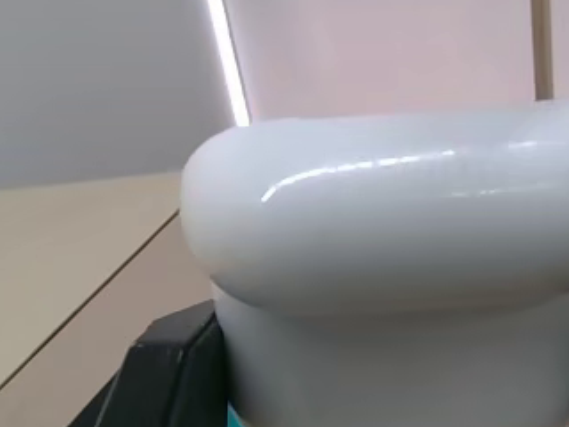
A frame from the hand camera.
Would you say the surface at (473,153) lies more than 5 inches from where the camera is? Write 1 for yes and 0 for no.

0

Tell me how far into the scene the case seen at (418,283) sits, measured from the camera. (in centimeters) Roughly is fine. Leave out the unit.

7

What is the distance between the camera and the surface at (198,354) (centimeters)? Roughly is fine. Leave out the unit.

8

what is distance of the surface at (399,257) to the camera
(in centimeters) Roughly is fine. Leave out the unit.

7

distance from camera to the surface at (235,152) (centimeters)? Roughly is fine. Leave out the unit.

8

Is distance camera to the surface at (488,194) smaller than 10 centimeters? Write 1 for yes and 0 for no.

1

